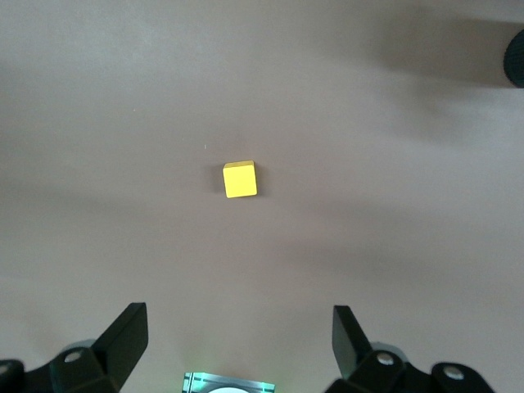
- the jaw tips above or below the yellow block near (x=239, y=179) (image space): below
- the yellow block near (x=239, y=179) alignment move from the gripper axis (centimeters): 2.5 left and 4.8 up
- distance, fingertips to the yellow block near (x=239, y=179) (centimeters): 35.4
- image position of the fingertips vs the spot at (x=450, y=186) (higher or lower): lower
